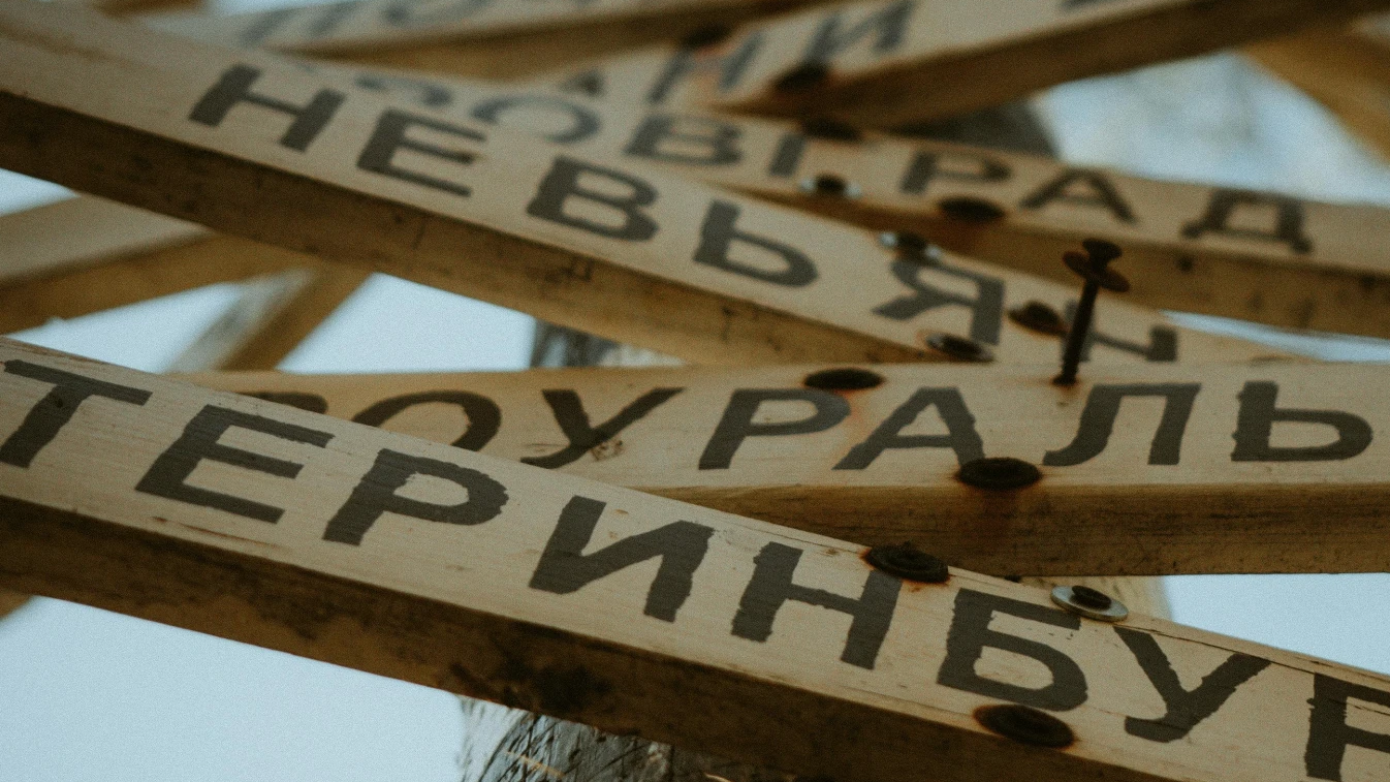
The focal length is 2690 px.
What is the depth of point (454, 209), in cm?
77.3
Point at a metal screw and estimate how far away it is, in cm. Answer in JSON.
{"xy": [1085, 308], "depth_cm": 71.6}
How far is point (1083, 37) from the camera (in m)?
0.96
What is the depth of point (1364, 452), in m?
0.69
